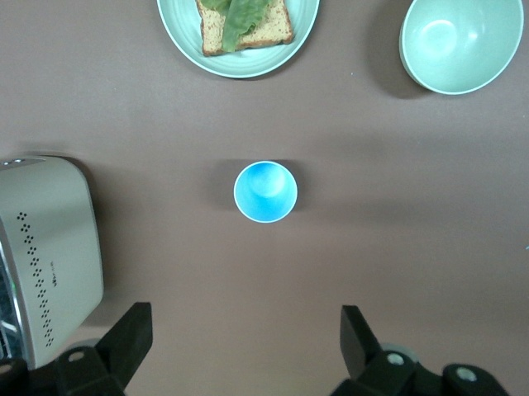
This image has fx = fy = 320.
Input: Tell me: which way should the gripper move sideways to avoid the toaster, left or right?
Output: right
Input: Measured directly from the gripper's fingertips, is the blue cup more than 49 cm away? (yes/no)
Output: no
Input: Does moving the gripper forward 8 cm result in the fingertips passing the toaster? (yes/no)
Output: no
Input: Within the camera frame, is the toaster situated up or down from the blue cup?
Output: down
